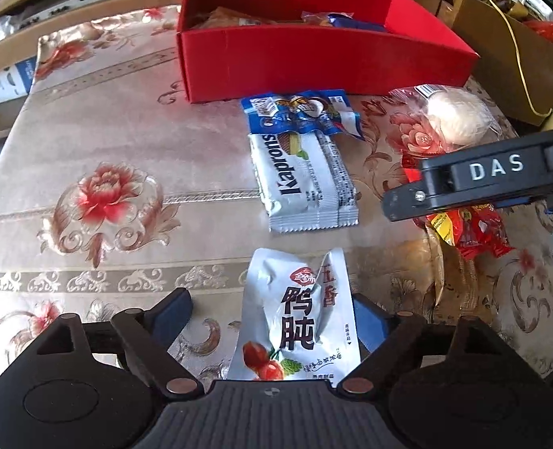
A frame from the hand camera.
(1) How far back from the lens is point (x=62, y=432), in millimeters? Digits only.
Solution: 36
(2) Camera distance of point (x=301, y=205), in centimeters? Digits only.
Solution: 17.4
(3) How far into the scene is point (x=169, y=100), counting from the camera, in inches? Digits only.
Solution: 9.1
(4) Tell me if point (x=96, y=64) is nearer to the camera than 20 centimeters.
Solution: No.
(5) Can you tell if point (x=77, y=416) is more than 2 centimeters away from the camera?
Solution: Yes.
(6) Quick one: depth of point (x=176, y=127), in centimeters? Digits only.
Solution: 21.5
